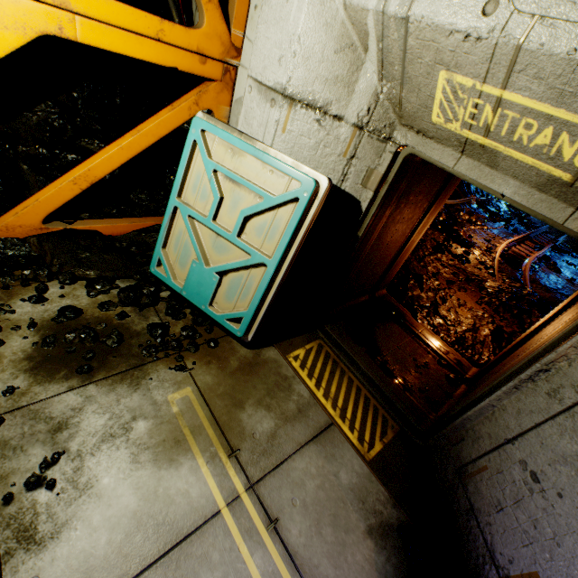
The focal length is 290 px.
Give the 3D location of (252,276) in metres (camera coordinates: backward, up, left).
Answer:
(-3.12, 0.13, 0.39)

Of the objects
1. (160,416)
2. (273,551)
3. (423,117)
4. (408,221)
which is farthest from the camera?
(408,221)

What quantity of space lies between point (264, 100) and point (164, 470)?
3.45m

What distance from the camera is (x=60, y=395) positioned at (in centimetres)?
249

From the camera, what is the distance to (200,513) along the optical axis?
219 cm

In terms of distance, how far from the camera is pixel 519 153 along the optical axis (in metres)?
1.94

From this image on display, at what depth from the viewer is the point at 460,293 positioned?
6.00 m

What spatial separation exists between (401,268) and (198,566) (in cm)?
559

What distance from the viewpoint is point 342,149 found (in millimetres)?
2822

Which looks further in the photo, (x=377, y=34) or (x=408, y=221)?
(x=408, y=221)

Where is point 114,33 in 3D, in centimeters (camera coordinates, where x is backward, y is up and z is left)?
(-281, 248, 170)

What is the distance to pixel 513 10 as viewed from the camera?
1536 millimetres

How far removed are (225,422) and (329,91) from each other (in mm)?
3191

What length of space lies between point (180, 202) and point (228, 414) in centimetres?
230

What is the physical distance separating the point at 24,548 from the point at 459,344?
17.7 feet

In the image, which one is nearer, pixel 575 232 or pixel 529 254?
pixel 575 232

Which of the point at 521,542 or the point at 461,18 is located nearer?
the point at 461,18

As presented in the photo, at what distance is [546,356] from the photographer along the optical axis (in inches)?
85.8

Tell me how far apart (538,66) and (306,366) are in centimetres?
312

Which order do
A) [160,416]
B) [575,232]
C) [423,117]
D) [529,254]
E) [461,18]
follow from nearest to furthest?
[461,18]
[575,232]
[423,117]
[160,416]
[529,254]

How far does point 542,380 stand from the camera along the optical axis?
2203mm

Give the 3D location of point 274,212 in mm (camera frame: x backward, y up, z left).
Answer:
(-2859, 755, 147)

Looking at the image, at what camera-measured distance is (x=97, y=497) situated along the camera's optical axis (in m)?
2.08
